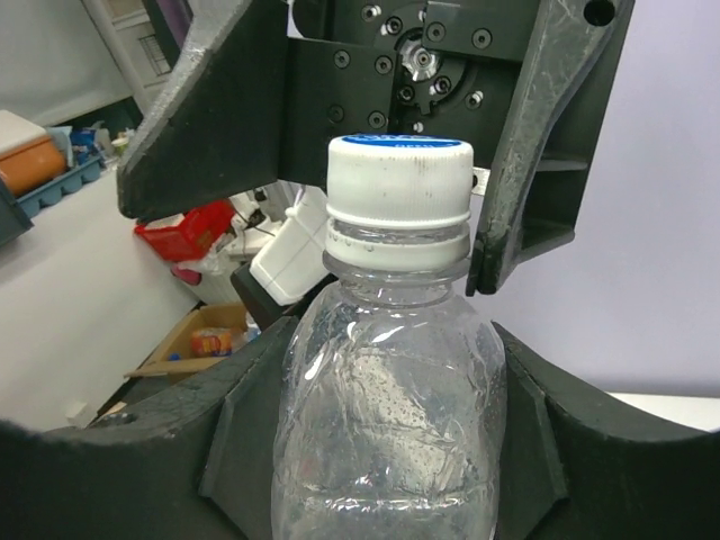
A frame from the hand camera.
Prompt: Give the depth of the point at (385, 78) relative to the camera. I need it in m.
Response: The camera is 0.162m from the point at (385, 78).

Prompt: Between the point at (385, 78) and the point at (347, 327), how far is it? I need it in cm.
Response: That's roughly 9.7cm.

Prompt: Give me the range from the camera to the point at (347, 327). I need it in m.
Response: 0.103m, roughly.

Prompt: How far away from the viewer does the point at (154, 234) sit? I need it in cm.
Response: Roughly 252.0cm.

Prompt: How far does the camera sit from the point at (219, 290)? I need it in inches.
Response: Looks like 106.1in.

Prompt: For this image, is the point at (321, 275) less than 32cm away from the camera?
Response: no

